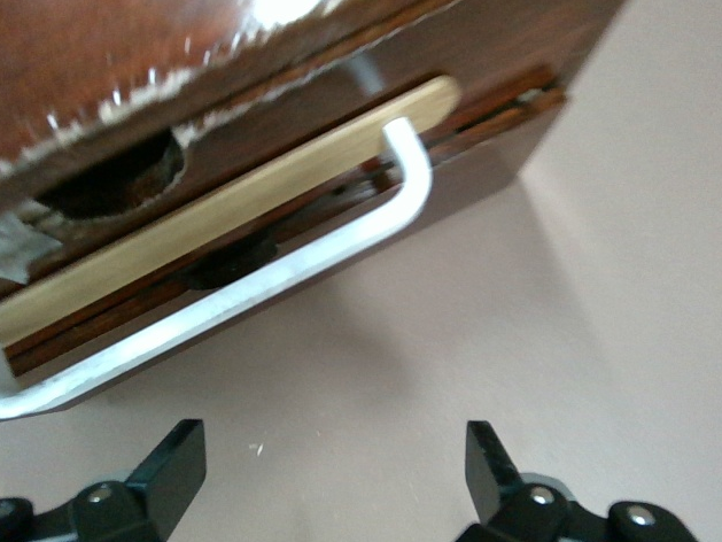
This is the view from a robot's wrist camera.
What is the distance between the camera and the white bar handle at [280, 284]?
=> 14.2 cm
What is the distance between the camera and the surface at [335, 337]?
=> 28.8 cm
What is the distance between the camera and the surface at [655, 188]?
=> 28.8 cm
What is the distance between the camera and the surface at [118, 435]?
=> 28.8 cm
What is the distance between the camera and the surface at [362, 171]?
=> 17.8 cm
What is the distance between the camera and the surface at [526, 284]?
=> 28.5 cm
